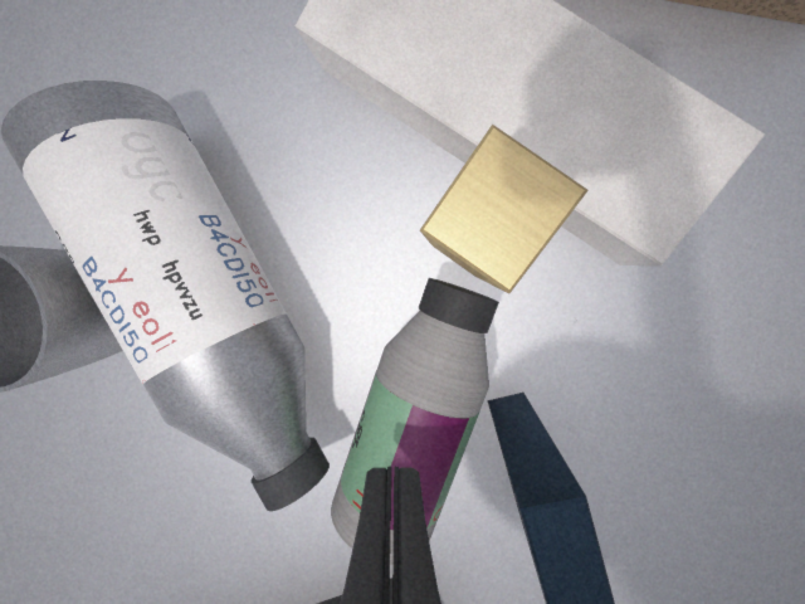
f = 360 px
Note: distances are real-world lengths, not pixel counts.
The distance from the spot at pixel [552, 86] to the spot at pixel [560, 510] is 0.13 meters.
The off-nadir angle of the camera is 9 deg.
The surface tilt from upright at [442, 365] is 65 deg.
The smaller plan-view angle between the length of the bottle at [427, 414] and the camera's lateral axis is 71 deg.
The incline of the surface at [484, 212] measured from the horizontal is 0 deg.
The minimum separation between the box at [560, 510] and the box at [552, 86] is 0.07 meters.
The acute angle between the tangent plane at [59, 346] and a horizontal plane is 89 deg.
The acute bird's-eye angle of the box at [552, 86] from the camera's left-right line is 34 deg.
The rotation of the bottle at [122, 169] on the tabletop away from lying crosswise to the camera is 62 deg.
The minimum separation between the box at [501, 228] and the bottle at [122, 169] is 0.07 meters.
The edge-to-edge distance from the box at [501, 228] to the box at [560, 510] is 0.06 meters.
